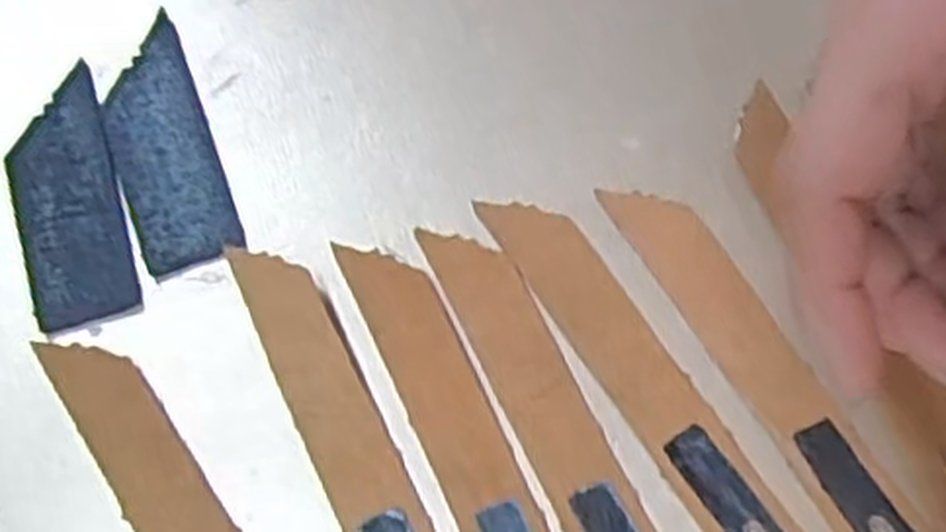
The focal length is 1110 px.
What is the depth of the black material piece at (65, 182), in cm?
25.3
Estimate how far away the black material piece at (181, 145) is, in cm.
25.7
